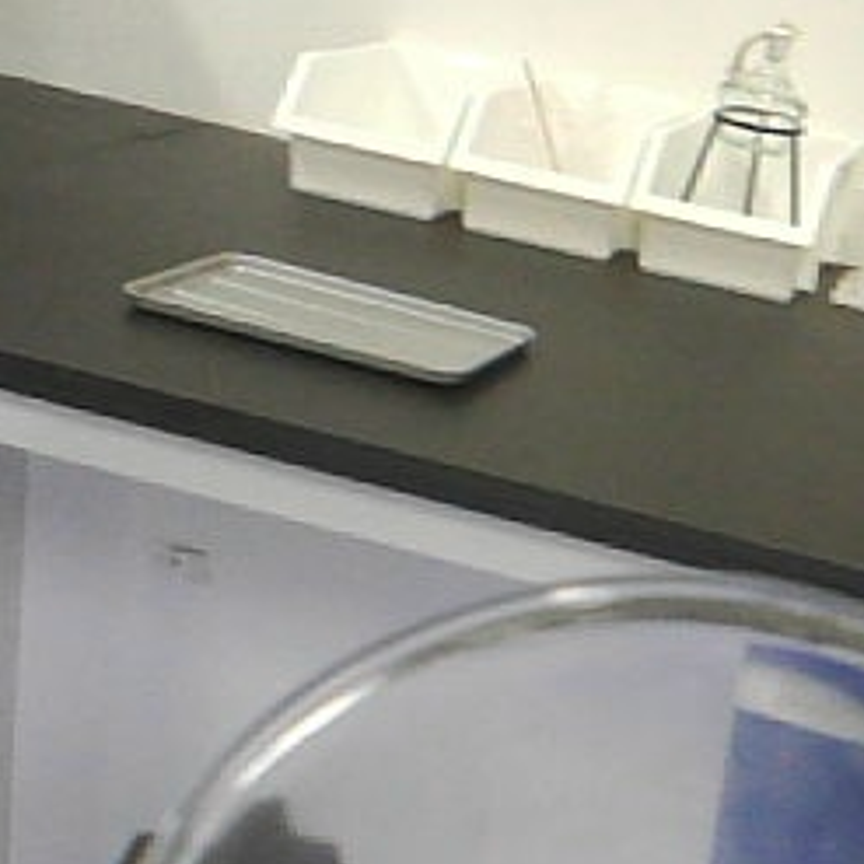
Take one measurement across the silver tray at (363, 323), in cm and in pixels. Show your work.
True size ≈ 24.5 cm
Edge pixels: (159, 272), (502, 358)
Apparent size = √((502 − 159)² + (358 − 272)²) = 354 px
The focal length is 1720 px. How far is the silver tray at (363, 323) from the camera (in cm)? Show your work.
Distance from the camera = focal length × true size ÷ apparent size = 1720 × 24.5 ÷ 354 = 119.0 cm
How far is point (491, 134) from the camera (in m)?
1.499
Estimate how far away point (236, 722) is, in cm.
150.0
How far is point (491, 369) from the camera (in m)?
1.121
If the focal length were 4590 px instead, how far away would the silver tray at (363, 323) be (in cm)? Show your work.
Distance from the camera = focal length × true size ÷ apparent size = 4590 × 24.5 ÷ 354 = 317.7 cm
